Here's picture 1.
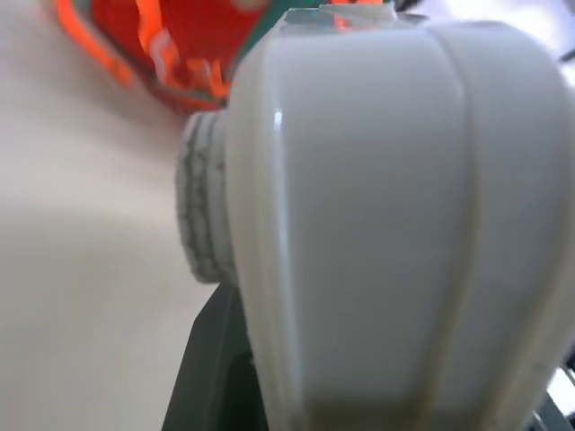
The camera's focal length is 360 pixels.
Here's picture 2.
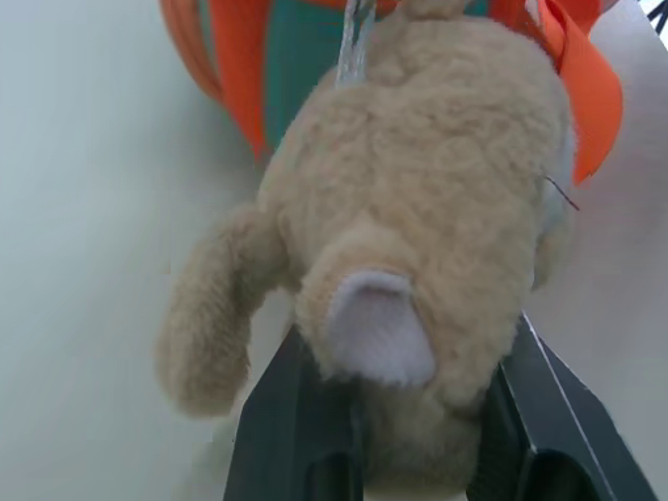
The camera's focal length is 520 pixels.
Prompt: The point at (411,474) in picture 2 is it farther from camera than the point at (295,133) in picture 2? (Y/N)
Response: N

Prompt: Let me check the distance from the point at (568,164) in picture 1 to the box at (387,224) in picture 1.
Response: 2.3 cm

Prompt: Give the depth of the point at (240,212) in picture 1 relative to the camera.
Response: 4.6 cm

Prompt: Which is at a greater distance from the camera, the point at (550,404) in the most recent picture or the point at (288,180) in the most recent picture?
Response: The point at (288,180) in the most recent picture

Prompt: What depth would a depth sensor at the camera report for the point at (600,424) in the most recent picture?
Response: 6.1 cm

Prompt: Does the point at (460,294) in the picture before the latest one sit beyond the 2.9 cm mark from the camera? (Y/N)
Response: Y

